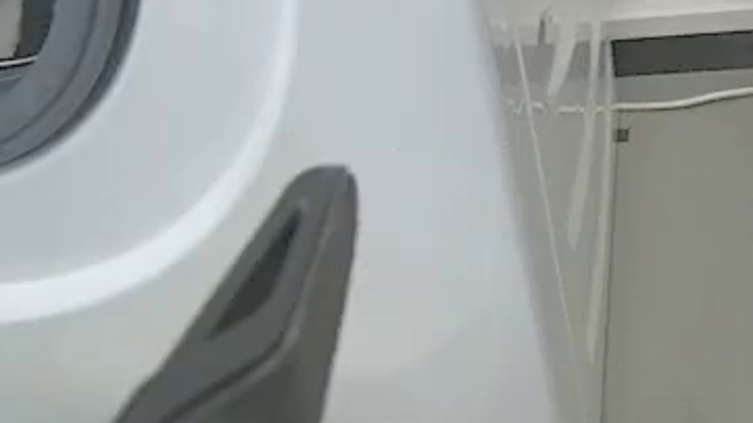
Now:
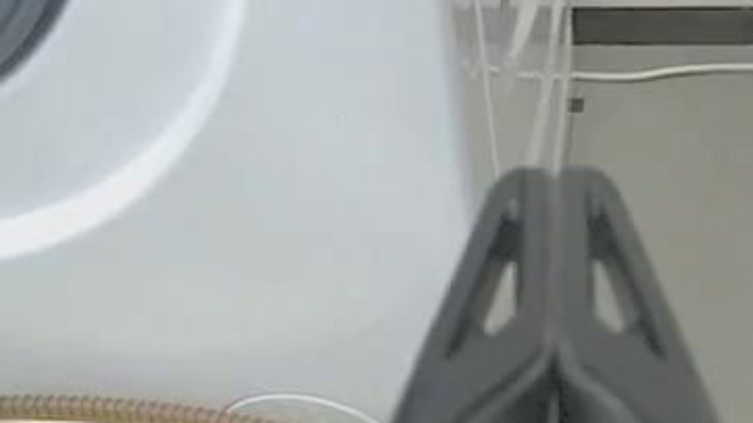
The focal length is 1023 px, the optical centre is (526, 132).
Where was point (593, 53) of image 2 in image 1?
[634, 83]
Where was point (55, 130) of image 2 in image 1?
[119, 181]
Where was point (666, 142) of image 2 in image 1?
[713, 167]
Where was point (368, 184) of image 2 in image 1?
[420, 213]
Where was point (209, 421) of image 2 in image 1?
out of view
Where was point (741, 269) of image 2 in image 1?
out of view
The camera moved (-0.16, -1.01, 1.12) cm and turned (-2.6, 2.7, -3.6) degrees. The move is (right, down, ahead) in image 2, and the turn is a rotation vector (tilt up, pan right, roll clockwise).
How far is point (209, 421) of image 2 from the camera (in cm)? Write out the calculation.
Match in image 1: out of view, so can't triangulate
Depth ≈ 52.3 cm
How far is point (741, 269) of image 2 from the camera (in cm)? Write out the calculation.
Match in image 1: out of view, so can't triangulate
Depth ≈ 77.5 cm
